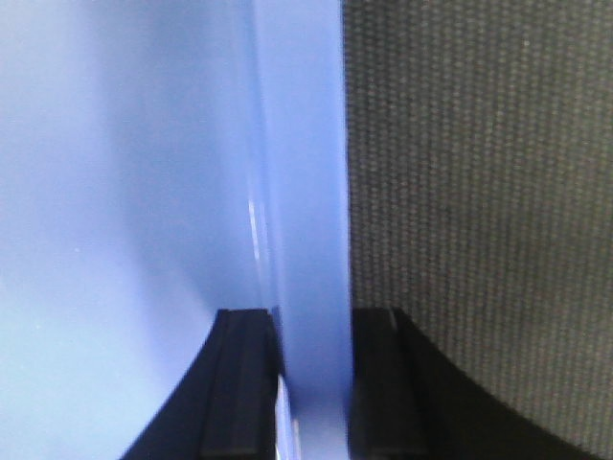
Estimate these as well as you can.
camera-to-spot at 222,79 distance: 4.0 inches
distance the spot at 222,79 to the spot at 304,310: 2.1 inches
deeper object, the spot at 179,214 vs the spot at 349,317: the spot at 179,214
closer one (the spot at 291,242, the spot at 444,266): the spot at 291,242
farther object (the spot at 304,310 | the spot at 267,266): the spot at 267,266
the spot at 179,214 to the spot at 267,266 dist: 0.9 inches
